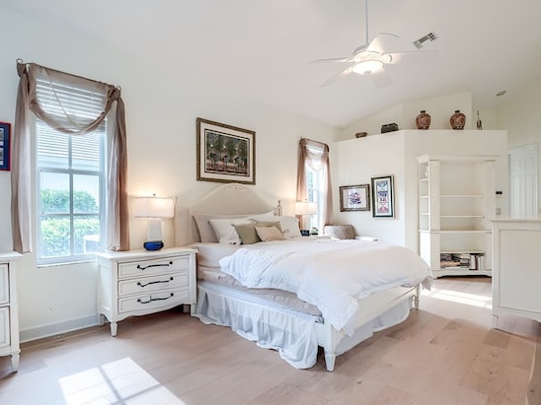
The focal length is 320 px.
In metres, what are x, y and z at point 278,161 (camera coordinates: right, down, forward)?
(0.13, -0.68, 5.31)

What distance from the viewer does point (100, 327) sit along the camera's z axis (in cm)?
305

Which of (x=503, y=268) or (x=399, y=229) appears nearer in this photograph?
(x=503, y=268)

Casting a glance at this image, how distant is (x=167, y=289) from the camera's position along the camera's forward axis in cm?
312

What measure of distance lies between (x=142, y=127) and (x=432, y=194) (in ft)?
15.0

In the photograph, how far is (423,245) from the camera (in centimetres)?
559

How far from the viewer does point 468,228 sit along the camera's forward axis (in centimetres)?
573

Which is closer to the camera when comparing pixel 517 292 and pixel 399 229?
pixel 517 292

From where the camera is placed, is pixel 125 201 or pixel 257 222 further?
pixel 257 222

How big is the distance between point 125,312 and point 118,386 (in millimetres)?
930

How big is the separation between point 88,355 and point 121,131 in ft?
6.93

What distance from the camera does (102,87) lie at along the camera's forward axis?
3.18m

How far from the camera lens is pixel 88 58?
3.15 m

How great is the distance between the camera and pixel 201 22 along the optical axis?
126 inches

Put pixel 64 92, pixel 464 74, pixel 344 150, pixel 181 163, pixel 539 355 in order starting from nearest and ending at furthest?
pixel 539 355
pixel 64 92
pixel 181 163
pixel 464 74
pixel 344 150

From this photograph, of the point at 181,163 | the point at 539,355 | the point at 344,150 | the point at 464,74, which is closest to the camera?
the point at 539,355

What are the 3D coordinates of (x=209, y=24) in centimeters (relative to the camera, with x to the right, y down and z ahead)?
(-61, -178, 323)

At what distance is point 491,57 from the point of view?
191 inches

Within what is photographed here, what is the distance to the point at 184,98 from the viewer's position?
3.99 m

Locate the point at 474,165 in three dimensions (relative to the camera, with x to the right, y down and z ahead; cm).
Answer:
(355, -65, 574)

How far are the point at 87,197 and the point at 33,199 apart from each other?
48 cm

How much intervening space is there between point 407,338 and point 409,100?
179 inches

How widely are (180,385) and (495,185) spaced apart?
225 inches
